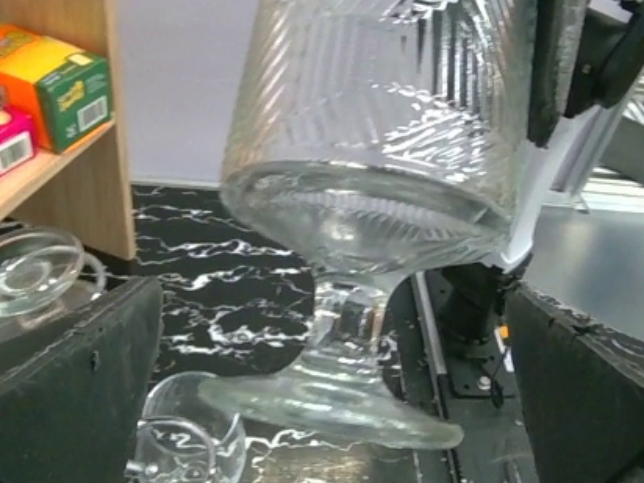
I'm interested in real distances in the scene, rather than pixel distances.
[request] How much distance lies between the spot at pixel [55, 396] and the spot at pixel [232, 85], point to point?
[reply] roughly 0.78 meters
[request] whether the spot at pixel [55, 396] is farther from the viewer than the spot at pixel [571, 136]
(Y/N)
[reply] N.
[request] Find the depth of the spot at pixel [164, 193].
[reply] 0.86 meters.
